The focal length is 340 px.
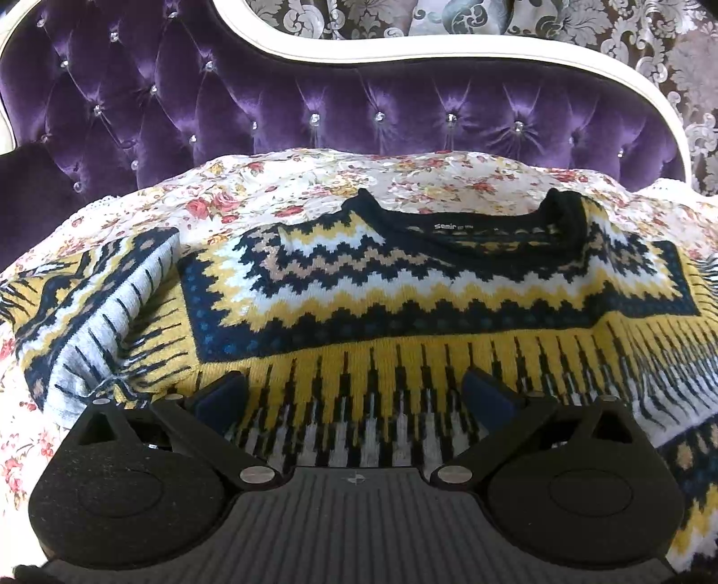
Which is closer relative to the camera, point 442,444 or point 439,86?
point 442,444

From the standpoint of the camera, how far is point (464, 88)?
1.184 ft

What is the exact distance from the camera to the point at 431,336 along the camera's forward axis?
15.1 cm

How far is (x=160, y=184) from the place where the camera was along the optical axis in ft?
1.204

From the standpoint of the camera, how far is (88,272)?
20.5 centimetres

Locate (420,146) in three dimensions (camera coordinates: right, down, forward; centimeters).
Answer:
(8.8, -20.4, 40.9)

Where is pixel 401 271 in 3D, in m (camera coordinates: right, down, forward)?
(0.026, -0.016, 0.188)

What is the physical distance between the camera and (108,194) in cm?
40.3

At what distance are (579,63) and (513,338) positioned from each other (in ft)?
1.523

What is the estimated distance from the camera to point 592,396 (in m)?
0.118

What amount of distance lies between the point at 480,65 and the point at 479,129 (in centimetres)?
9.6

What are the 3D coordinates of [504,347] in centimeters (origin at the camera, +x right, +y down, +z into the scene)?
(7.0, 2.2, 14.4)

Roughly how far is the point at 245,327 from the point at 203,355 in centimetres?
2.6

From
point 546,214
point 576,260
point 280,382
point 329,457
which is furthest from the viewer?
point 546,214

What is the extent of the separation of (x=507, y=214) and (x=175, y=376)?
268 millimetres

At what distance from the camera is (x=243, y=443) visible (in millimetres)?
111

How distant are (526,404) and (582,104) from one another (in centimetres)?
46.9

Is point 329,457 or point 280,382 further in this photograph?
point 280,382

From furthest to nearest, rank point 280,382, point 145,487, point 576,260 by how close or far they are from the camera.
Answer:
1. point 576,260
2. point 280,382
3. point 145,487

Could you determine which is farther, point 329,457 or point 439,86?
point 439,86

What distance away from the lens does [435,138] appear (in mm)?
400

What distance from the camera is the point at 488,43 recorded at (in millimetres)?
332

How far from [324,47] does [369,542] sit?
1.725ft
